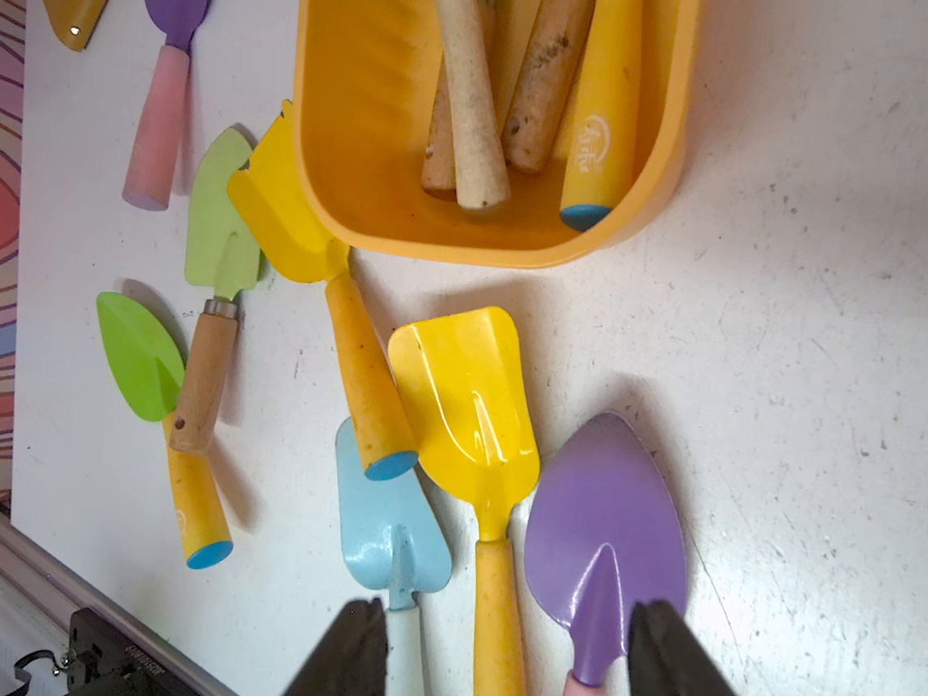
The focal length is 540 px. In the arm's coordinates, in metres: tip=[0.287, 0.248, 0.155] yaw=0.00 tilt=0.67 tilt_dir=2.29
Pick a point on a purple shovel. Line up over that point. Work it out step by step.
Purple shovel: at (604, 513)
Spot straight below the gripper: (687, 464)
Gap right in the picture: about -0.032 m
Gap up in the picture: about -0.021 m
Picture right, in the arm's axes = (cos(yaw), sin(yaw)) = (cos(0.00), sin(0.00)) = (1.000, 0.000)
Picture up, in the arm's axes = (-sin(yaw), cos(yaw)) = (0.000, 1.000)
Move = gap right * picture right + gap up * picture up = -0.032 * (1.000, 0.000) + (-0.021) * (0.000, 1.000) = (-0.032, -0.021) m
Goal = tip + move = (0.287, 0.248) + (-0.032, -0.021) = (0.255, 0.227) m
Length of the move = sqrt((-0.032)^2 + (-0.021)^2) = 0.038 m
Lined up to begin with (within 0.02 m)? 0.038 >= 0.02, so no
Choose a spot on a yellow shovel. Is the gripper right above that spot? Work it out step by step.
Yellow shovel: at (469, 411)
Spot straight below the gripper: (687, 464)
Gap right in the picture: about -0.101 m
Gap up in the picture: about 0.014 m
Picture right, in the arm's axes = (cos(yaw), sin(yaw)) = (cos(0.00), sin(0.00)) = (1.000, 0.000)
Picture up, in the arm's axes = (-sin(yaw), cos(yaw)) = (0.000, 1.000)
Move = gap right * picture right + gap up * picture up = -0.101 * (1.000, 0.000) + 0.014 * (0.000, 1.000) = (-0.101, 0.014) m
Goal = tip + move = (0.287, 0.248) + (-0.101, 0.014) = (0.186, 0.262) m
Length of the move = sqrt((-0.101)^2 + 0.014^2) = 0.102 m
Lined up (within 0.02 m)? 0.102 >= 0.02, so no
